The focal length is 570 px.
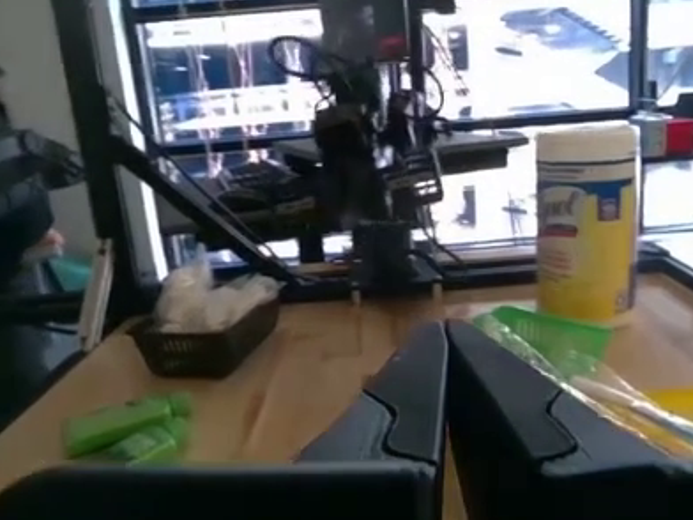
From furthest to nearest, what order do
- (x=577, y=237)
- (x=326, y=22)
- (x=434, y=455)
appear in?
(x=326, y=22), (x=577, y=237), (x=434, y=455)

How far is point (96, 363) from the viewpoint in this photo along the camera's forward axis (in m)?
0.66

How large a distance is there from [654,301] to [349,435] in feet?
2.28

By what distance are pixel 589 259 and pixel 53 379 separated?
56.7cm

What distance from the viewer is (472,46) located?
3399 mm

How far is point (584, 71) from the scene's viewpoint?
3378mm

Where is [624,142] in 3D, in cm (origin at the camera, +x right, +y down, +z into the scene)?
(27.8, -11.7, 54.4)

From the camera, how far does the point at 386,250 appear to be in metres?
0.76

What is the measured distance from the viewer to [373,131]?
591mm

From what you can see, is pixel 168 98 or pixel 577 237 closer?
pixel 577 237

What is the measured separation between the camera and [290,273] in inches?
31.73

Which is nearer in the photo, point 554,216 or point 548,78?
point 554,216

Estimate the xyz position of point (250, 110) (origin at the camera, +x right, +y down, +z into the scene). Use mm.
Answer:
(-559, -885, 3417)

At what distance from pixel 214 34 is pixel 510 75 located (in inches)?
69.46

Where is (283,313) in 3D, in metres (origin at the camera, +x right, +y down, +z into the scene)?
(-0.078, 0.069, 0.753)

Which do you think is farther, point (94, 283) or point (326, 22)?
point (326, 22)

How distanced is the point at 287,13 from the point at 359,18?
2.14 meters

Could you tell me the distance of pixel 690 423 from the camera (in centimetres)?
32.2

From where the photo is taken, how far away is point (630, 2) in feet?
10.65

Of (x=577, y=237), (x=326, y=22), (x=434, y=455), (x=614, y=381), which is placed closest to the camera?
(x=434, y=455)

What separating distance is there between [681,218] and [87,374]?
11.716 feet

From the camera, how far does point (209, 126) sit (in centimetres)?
346.0

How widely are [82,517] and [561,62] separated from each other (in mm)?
3800
